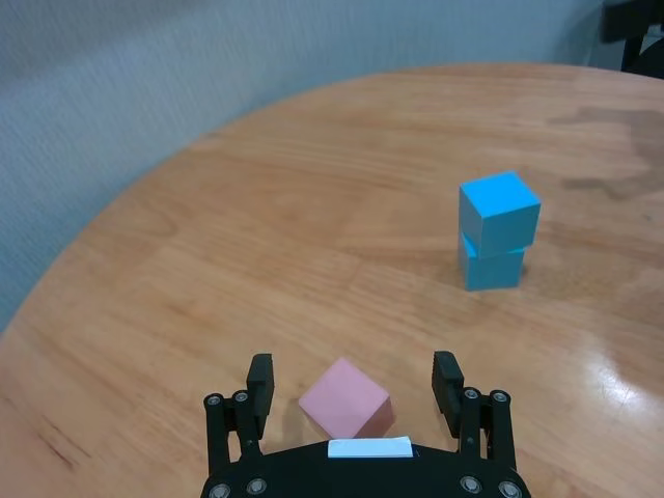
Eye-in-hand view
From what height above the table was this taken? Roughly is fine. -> 20 cm
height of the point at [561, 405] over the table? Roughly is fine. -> 0 cm
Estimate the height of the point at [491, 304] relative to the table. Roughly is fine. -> 0 cm
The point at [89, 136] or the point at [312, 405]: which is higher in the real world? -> the point at [89, 136]
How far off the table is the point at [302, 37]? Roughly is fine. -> 4 cm
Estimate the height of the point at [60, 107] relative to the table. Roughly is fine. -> 9 cm
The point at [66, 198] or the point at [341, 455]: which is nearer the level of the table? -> the point at [66, 198]
